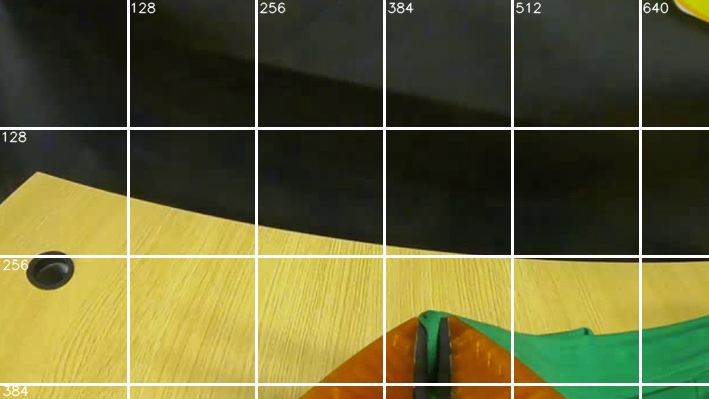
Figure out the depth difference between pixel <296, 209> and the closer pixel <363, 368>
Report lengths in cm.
25.2 cm.

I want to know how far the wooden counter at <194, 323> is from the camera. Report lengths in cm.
25.2 cm.

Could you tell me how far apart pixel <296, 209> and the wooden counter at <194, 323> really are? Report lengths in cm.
16.5 cm.

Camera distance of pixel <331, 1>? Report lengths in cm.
23.7 cm.

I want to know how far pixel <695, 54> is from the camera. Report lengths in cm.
18.8 cm.

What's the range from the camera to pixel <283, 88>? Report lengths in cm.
28.6 cm.

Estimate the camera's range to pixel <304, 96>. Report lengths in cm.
28.9 cm.

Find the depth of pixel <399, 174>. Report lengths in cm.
32.6 cm.

